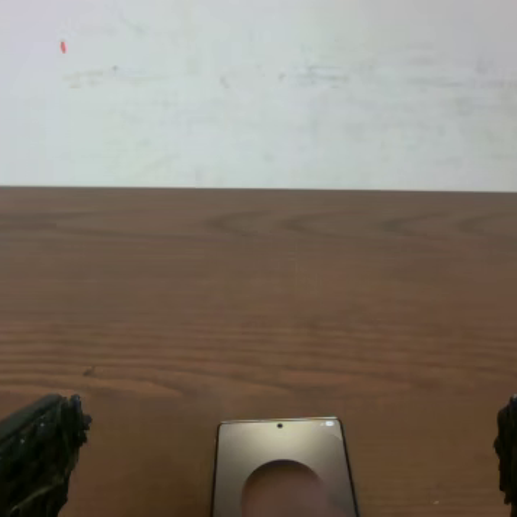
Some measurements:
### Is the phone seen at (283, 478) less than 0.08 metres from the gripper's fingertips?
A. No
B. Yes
A.

